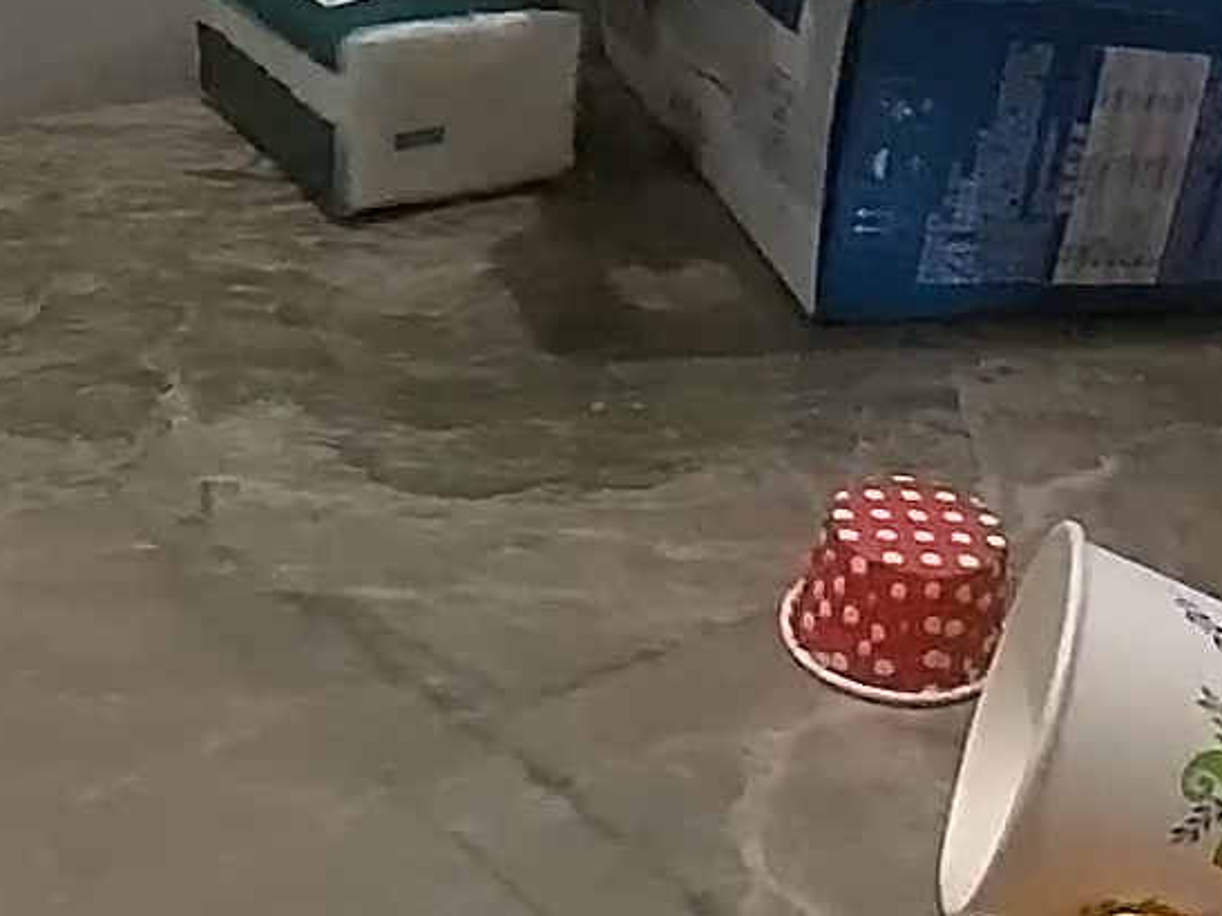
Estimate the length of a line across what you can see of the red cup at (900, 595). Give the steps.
Real span ≈ 4.6 cm
Edge pixels: (861, 695), (944, 488)
Span in the image = √((944 - 861)² + (695 - 488)²) = 223 px
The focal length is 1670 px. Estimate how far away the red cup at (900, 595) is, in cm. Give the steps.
Depth = focal length · real span / span in the image = 1670 · 4.6 / 223 = 34.4 cm
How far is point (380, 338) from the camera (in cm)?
42.3
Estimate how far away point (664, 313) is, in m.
0.456
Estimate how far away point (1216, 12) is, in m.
0.432
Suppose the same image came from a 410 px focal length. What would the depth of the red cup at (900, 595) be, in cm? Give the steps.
Depth = focal length · real span / span in the image = 410 · 4.6 / 223 = 8.5 cm
